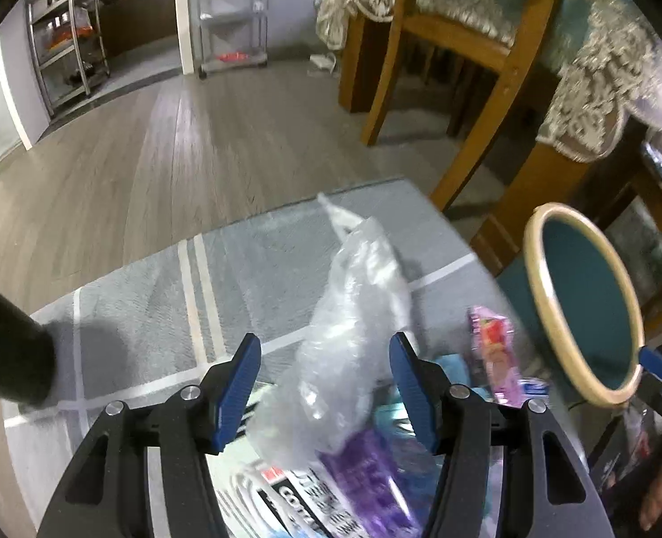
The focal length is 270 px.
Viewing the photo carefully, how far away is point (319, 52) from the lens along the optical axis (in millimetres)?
1199

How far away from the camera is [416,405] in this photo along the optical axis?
0.080 m

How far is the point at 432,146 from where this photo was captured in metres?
0.779

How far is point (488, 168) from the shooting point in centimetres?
76.7

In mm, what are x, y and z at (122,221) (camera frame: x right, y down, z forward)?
(-481, -113, 494)

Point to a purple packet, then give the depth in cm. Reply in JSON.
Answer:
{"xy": [364, 485], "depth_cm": 11.2}

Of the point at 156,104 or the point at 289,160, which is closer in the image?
the point at 289,160

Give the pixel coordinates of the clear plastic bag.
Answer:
(351, 319)

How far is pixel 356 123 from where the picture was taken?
31.03 inches

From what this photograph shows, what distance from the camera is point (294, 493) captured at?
111mm

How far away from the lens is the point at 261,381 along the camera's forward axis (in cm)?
16.1

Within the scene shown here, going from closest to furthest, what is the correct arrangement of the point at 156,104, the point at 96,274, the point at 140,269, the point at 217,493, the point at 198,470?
the point at 198,470 < the point at 217,493 < the point at 140,269 < the point at 96,274 < the point at 156,104

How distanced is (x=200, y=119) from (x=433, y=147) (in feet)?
2.525

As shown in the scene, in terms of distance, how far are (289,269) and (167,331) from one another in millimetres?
103

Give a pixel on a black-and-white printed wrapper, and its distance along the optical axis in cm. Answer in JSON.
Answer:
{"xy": [310, 498], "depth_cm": 11.0}

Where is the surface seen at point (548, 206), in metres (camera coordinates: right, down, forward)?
(0.265, -0.077, 0.250)

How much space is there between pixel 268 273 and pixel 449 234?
168mm

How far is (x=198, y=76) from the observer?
0.989m

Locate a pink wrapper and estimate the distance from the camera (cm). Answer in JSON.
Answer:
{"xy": [493, 351], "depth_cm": 15.9}

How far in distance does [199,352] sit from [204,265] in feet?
0.225

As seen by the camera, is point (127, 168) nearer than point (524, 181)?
No
